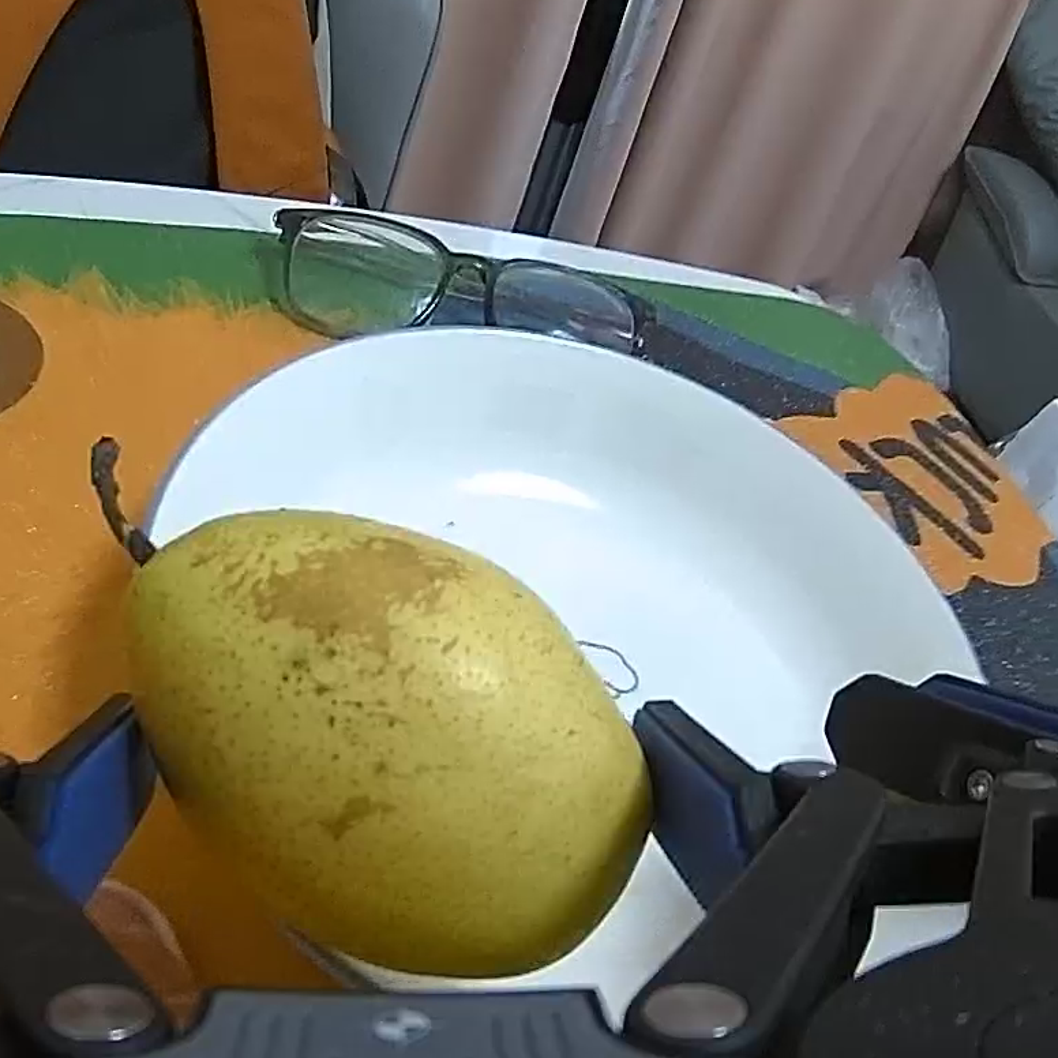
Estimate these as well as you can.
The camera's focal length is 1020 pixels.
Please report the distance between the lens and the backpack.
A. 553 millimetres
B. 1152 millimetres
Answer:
A.
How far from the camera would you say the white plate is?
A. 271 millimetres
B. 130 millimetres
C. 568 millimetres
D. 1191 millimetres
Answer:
A.
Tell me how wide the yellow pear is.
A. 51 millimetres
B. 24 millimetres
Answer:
A.
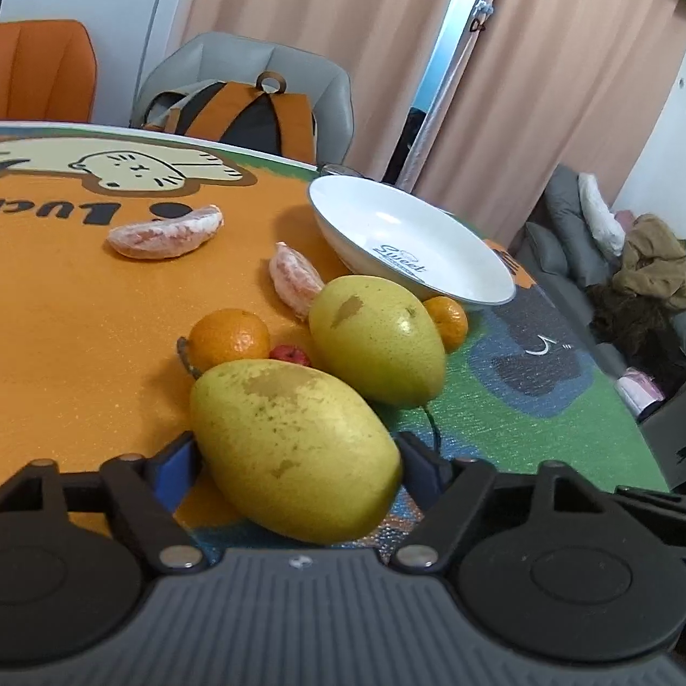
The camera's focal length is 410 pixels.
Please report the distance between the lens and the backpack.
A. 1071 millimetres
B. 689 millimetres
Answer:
B.
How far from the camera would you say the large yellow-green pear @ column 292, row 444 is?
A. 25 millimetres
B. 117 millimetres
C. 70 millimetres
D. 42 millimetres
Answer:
B.
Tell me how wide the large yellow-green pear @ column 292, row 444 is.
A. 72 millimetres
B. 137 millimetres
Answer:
A.
